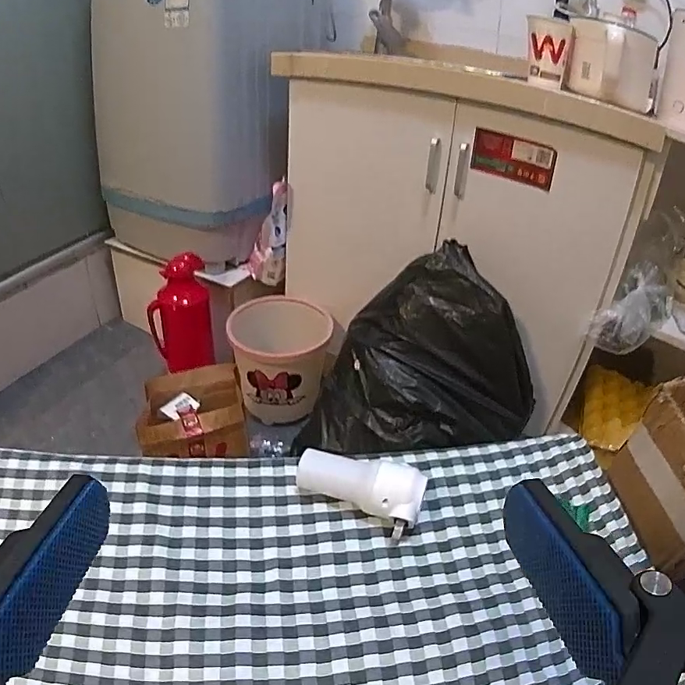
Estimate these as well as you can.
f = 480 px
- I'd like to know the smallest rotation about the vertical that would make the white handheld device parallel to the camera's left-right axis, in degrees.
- 30 deg
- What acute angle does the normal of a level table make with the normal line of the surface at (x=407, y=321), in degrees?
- 68 deg
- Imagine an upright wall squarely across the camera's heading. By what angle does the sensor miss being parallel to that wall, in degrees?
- 35 deg
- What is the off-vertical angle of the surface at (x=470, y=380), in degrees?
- 24 deg
